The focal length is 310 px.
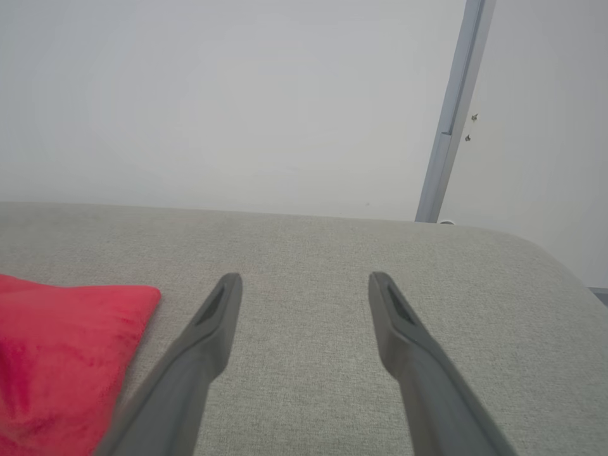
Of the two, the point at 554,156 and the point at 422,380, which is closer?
the point at 422,380

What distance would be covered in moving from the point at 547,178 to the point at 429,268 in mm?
495

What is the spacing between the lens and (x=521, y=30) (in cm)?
51.2

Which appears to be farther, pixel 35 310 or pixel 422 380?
pixel 35 310

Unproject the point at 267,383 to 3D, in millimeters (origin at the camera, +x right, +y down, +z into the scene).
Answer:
(-26, 111, 221)

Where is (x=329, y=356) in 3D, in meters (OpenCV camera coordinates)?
(0.020, 0.100, 0.242)

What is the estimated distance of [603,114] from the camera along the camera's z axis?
0.579m

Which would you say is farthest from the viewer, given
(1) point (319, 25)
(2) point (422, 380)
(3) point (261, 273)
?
(1) point (319, 25)

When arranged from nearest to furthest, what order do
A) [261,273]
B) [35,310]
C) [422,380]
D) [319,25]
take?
[422,380] → [35,310] → [261,273] → [319,25]

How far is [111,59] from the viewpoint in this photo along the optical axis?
0.496 meters

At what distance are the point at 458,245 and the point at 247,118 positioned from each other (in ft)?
1.312

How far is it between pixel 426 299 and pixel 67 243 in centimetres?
40.4

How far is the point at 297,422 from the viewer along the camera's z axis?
20.2 centimetres

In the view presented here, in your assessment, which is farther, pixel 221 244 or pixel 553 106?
pixel 553 106

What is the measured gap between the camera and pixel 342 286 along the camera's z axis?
0.309 meters

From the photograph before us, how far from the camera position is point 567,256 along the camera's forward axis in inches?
29.10

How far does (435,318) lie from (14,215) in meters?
0.559

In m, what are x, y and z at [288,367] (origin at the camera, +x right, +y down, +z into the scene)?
(-0.012, 0.105, 0.232)

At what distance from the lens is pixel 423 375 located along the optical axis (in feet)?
0.224

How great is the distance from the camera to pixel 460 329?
0.897ft

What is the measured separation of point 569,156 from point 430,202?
290 mm

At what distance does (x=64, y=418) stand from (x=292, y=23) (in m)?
0.546

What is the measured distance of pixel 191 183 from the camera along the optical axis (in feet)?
2.006
